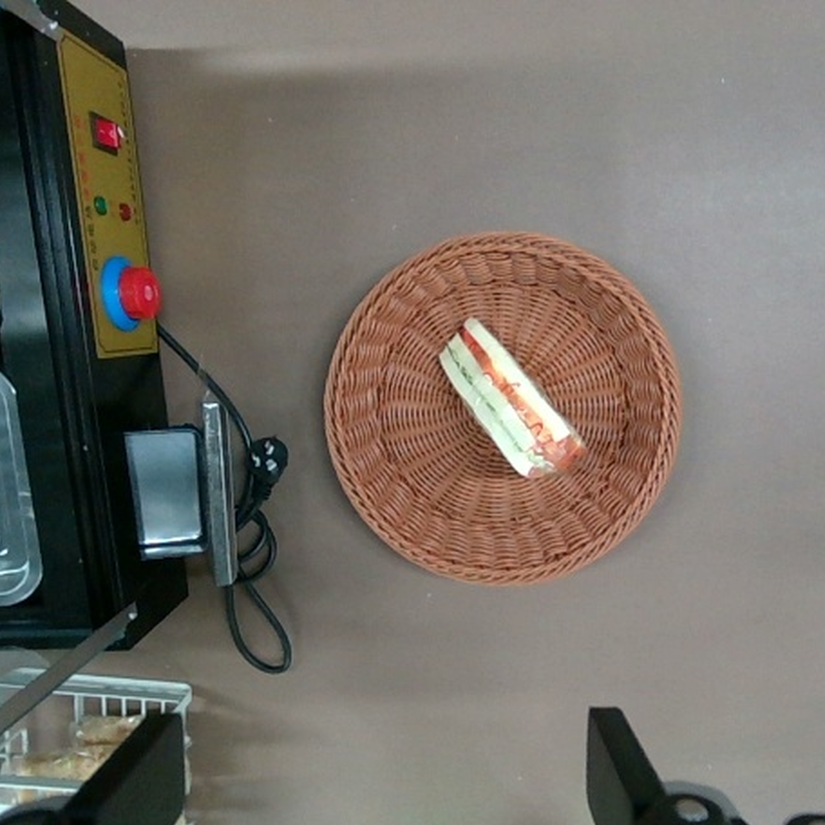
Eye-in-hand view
Determine whether the round reddish-brown basket at (391,471) is wider than 7.2 in. (yes/no) Yes
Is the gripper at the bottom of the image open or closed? Open
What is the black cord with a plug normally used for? Supplying electrical power
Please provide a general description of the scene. A round, reddish-brown woven basket rests on a plain greyish-brown surface and holds a wrapped item with white, orange and green colouring. To the left is a black appliance with a gold control panel and a coiled black power cord, and a white basket containing packaged items sits at the lower left. Dark gripper fingers are visible along the bottom edge.
Estimate depth: the round reddish-brown basket at (391,471). 24.5 in
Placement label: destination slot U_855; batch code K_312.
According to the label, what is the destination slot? U_855
depth from camera for the black appliance at (11,328) 19.4 in
